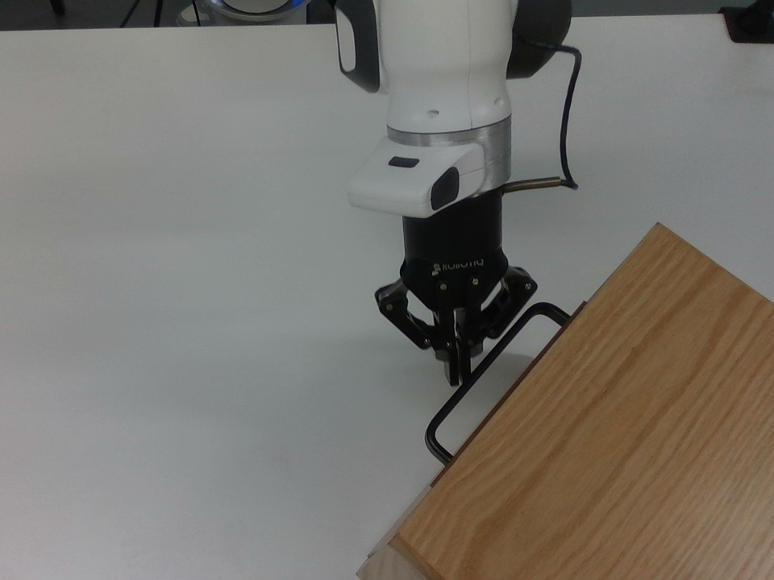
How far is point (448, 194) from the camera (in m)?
0.48
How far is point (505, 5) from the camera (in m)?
0.46
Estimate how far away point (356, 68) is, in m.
0.54
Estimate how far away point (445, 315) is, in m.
0.57
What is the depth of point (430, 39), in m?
0.46
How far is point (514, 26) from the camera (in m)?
0.54
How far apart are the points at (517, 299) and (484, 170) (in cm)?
12.7
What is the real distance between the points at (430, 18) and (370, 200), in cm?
12.0
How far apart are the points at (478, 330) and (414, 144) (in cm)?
17.4
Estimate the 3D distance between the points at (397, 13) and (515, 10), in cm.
12.5
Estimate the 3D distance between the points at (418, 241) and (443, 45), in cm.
14.4
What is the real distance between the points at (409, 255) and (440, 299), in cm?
4.3
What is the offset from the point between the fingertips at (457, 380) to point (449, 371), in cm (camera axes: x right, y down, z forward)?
-0.9, -0.9, -1.4
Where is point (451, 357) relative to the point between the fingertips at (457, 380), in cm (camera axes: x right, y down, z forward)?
-0.9, -2.2, -2.4
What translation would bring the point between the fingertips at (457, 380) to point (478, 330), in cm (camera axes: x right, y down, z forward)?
1.0, -4.5, -3.5
